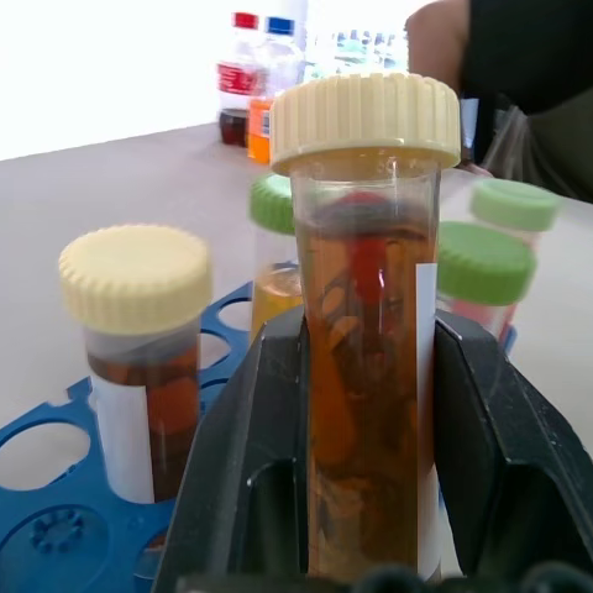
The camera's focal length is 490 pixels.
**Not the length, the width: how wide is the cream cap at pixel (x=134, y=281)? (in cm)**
That'd be about 3.5cm.

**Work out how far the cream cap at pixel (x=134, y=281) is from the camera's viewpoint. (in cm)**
Somewhere near 11.4cm.

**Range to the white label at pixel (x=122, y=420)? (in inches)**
Approximately 5.2in.

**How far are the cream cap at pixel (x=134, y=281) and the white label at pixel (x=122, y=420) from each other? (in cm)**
Close to 4.3cm.

